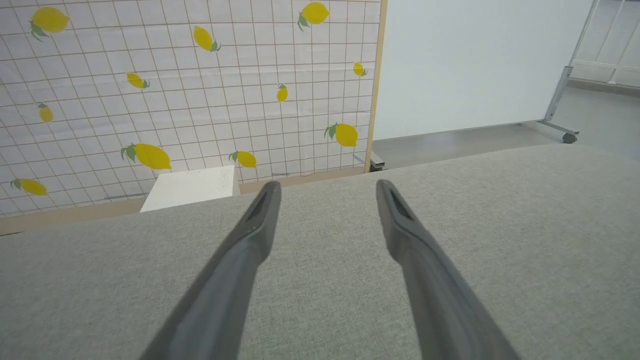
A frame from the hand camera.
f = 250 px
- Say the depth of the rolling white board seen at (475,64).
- Roughly 40.6 inches
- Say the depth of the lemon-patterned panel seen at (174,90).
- Roughly 24.4 inches
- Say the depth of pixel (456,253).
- Roughly 8.0 inches
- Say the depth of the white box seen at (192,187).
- Roughly 26.5 inches
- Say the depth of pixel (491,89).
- Roughly 44.1 inches
